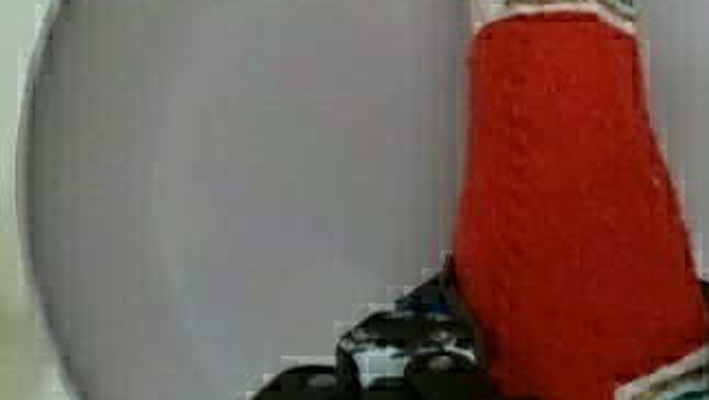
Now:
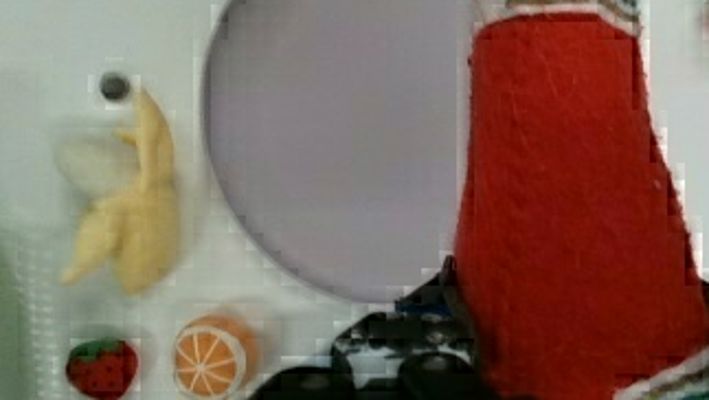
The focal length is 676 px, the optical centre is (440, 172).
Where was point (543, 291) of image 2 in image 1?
moved
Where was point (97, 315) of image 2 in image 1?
out of view
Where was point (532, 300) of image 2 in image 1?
moved
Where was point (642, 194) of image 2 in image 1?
moved
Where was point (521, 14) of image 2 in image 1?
moved
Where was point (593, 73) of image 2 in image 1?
moved
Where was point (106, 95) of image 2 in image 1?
out of view
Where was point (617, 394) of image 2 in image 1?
moved
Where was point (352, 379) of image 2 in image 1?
on the gripper
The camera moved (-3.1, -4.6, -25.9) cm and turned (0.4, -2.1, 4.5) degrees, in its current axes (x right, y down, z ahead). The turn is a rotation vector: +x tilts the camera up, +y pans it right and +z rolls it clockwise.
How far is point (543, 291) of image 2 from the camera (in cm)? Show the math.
Match in image 1: it moved, so can't triangulate
Depth ≈ 12.8 cm
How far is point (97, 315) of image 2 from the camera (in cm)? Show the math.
Match in image 1: out of view, so can't triangulate
Depth ≈ 41.8 cm
